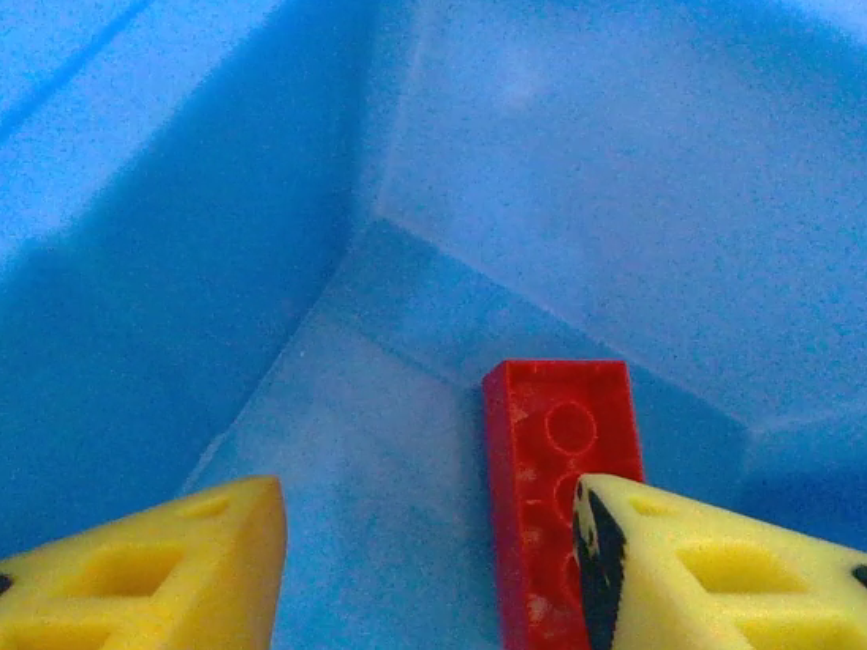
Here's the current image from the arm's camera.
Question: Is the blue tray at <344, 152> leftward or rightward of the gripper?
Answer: left

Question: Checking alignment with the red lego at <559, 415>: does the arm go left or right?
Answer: right

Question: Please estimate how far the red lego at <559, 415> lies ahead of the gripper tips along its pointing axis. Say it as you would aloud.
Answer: forty-eight millimetres

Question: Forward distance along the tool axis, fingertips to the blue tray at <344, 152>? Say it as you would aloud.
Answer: fifty-two millimetres

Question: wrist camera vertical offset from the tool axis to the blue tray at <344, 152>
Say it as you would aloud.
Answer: up forty millimetres

